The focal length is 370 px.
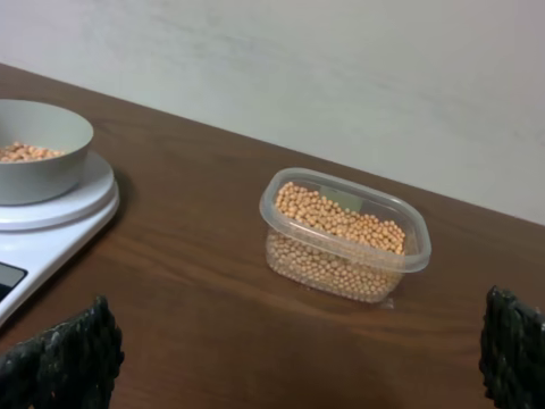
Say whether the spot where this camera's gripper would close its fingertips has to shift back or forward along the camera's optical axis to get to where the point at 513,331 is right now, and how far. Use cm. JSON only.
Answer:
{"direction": "back", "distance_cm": 2.0}

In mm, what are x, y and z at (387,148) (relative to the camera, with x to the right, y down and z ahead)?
(187, -91, 587)

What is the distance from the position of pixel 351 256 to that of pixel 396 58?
0.35m

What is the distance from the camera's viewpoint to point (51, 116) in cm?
35.5

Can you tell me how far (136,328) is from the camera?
274 millimetres

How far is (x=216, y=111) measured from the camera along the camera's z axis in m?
0.61

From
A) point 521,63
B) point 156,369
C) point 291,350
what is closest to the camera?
point 156,369

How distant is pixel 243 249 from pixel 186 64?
347mm

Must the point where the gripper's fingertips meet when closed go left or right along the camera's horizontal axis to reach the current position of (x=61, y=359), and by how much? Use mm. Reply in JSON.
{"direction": "left", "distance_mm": 49}

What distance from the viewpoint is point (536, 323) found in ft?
0.23

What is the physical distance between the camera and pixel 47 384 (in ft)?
0.24

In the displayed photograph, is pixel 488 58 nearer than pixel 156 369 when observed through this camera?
No

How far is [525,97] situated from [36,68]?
30.26 inches

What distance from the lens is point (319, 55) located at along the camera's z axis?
0.54 m

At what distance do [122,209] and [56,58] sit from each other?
382 mm

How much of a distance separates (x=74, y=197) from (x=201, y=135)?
279 millimetres

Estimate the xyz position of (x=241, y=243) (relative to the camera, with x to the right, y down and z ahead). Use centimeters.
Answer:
(-3.1, 4.0, 38.1)

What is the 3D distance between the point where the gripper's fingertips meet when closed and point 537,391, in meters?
0.05

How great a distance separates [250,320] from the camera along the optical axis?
0.30m

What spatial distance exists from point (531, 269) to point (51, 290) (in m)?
0.54

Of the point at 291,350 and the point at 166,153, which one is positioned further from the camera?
the point at 166,153

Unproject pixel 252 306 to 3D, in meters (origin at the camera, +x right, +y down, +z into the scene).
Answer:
(-0.016, 0.086, 0.315)

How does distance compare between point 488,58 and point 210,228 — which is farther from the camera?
point 488,58

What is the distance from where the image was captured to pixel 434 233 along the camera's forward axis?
492mm

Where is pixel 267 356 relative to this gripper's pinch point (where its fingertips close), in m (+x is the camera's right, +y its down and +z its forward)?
(-0.009, 0.079, 0.182)

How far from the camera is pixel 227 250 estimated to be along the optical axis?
1.205 ft

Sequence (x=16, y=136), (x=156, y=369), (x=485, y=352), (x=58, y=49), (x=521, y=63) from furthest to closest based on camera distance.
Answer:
(x=58, y=49) > (x=521, y=63) > (x=16, y=136) > (x=156, y=369) > (x=485, y=352)
